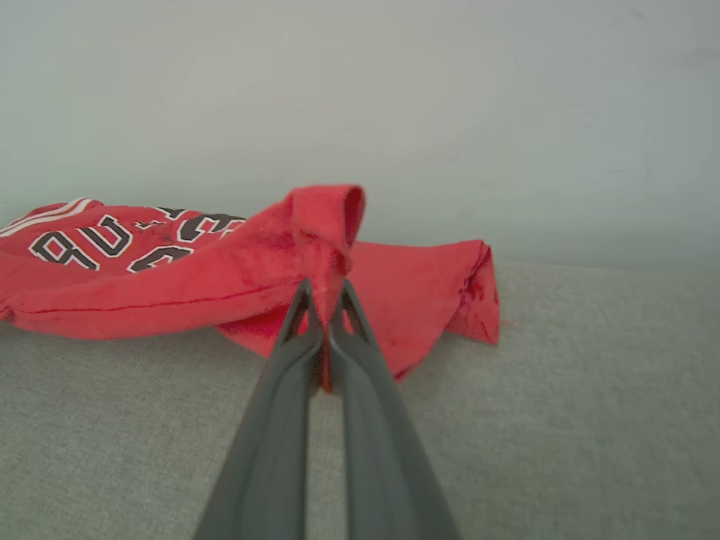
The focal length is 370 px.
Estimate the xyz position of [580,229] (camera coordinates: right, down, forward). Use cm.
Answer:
(23.1, -4.4, 40.7)

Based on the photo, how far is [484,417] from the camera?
0.19 m

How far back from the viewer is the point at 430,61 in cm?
29.9

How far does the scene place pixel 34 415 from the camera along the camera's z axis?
198mm

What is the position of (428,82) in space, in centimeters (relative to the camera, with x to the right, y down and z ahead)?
(5.7, -16.0, 31.2)

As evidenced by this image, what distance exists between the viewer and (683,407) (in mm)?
193

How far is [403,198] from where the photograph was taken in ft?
1.33

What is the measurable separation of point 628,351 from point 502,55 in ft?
0.75

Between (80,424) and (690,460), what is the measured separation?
12.39 inches

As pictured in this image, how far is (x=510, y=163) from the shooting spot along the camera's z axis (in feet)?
1.18

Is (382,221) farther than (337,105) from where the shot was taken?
Yes

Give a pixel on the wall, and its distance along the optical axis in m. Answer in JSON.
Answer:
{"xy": [367, 90], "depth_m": 0.323}

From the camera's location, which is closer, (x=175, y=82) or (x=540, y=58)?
(x=540, y=58)

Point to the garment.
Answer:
(142, 293)

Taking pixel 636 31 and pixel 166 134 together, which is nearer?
pixel 636 31

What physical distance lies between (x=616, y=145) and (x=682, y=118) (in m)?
0.05

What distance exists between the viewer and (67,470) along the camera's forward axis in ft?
0.58

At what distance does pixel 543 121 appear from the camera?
327 millimetres

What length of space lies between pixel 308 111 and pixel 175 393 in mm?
271
